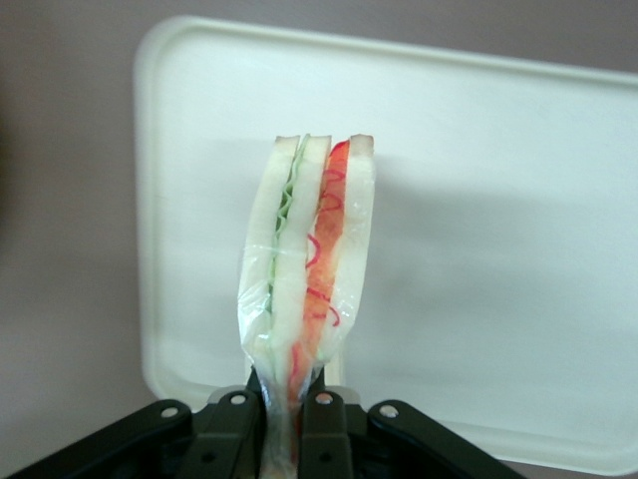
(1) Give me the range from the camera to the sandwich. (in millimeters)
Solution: 132 mm
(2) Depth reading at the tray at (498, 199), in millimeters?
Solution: 236 mm
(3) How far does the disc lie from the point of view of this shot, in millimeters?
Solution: I can't tell, because I don't see any disc.
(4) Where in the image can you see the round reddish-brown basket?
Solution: I can't see the round reddish-brown basket here.
